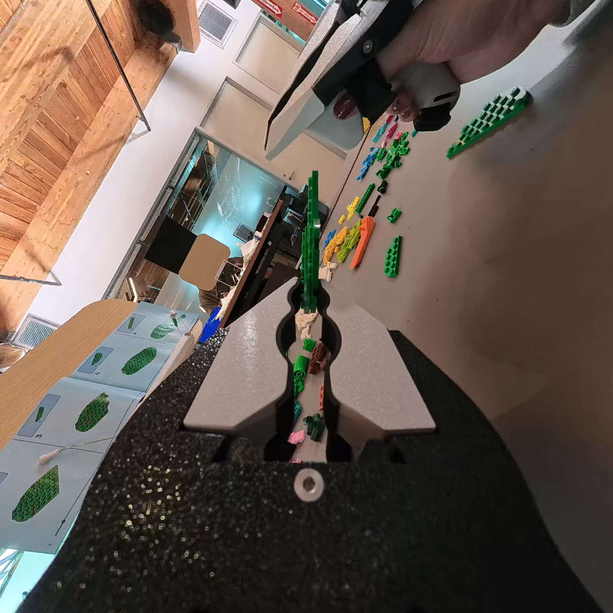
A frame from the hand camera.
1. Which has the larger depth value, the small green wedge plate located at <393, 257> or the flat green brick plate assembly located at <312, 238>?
small green wedge plate
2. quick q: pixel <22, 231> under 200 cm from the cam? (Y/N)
N.
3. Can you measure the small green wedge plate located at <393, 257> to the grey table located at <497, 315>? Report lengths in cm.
12.0
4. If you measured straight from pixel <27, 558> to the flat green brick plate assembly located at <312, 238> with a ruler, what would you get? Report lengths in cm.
567.1
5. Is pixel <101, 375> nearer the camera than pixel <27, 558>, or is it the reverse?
pixel <101, 375>
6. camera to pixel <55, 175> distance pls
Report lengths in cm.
317.5
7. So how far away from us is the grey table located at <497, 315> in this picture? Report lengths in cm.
12.2
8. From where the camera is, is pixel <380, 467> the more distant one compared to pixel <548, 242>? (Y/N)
N.
